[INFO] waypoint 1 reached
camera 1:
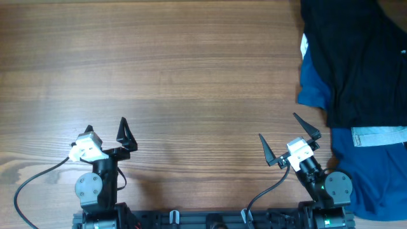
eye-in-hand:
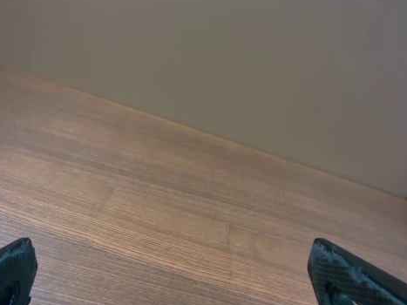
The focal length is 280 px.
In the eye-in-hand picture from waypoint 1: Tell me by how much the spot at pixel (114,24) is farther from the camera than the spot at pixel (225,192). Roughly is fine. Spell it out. Seventy-one millimetres.
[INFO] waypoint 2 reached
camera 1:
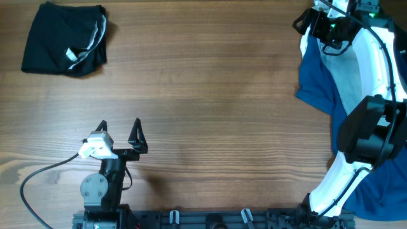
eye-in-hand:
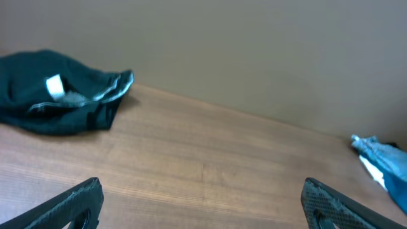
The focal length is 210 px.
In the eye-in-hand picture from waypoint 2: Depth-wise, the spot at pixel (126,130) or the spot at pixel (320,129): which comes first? The spot at pixel (126,130).
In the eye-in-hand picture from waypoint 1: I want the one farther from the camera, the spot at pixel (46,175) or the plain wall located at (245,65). The plain wall located at (245,65).
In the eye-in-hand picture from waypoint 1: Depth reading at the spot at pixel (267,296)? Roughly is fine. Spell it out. Three hundred thirteen millimetres.
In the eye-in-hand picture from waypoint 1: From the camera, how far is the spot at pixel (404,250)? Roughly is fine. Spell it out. Five hundred two millimetres.
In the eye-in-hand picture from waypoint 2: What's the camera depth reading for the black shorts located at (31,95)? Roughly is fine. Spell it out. Three hundred twelve millimetres.
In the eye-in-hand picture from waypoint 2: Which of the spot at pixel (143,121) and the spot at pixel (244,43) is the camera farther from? The spot at pixel (244,43).
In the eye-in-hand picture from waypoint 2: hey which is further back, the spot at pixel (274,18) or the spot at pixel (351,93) The spot at pixel (351,93).
